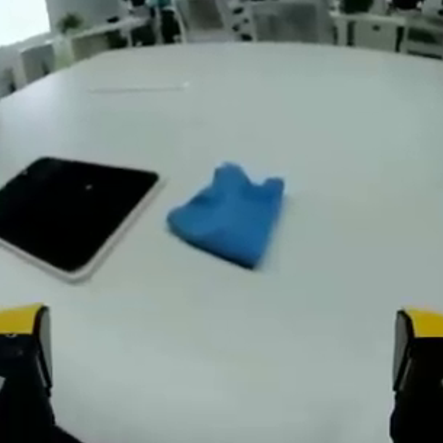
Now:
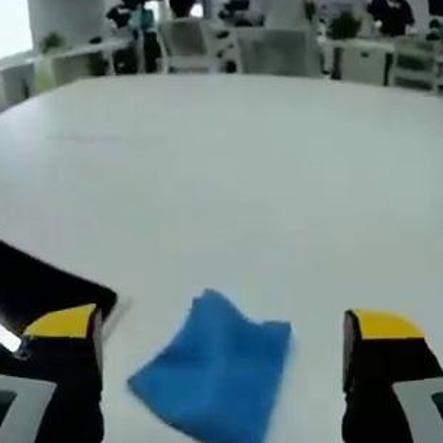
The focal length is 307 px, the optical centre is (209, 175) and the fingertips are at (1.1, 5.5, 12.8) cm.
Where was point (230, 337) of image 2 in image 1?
[240, 191]
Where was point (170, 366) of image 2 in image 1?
[197, 207]
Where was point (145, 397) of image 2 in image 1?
[178, 227]
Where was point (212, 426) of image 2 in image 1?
[225, 241]
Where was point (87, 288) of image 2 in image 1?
[135, 174]
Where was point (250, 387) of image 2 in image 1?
[254, 218]
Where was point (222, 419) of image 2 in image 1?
[233, 237]
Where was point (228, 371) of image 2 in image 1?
[238, 210]
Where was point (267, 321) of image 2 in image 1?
[267, 179]
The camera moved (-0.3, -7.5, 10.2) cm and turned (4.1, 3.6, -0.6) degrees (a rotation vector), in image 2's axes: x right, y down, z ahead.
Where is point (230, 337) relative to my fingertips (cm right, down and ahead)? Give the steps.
Same point in image 1: (240, 191)
Lens distortion: too large to triangulate
Depth ~ 18.7 cm
Right of the camera ~ 1.4 cm
Down from the camera ~ 11.0 cm
Offset = (right, down, depth) - fingertips = (1.4, 11.0, 18.7) - (1.1, 5.5, 12.8) = (0.3, 5.5, 5.9) cm
Between the fingers? no
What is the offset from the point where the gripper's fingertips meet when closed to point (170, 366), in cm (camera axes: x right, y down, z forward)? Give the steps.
Same point in image 1: (197, 207)
Lens distortion: too large to triangulate
Depth ~ 17.3 cm
Right of the camera ~ -2.5 cm
Down from the camera ~ 12.6 cm
Offset = (right, down, depth) - fingertips = (-2.5, 12.6, 17.3) - (1.1, 5.5, 12.8) = (-3.6, 7.1, 4.5) cm
Between the fingers? no
